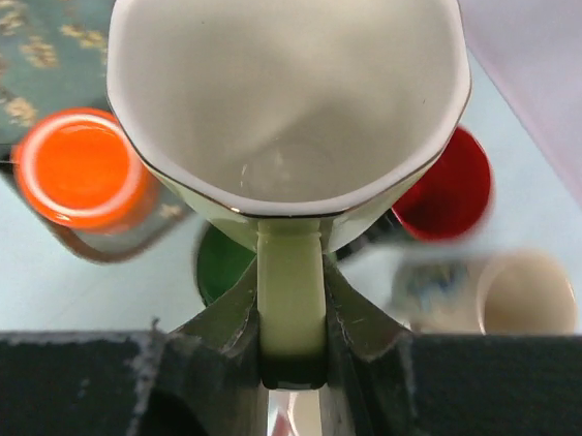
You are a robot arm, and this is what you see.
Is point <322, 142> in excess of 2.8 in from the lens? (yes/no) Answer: yes
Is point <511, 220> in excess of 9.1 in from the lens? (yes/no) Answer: yes
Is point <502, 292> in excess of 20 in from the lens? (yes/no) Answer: no
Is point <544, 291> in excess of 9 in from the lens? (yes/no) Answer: yes
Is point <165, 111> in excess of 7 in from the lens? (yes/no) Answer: no
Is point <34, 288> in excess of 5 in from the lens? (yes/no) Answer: yes
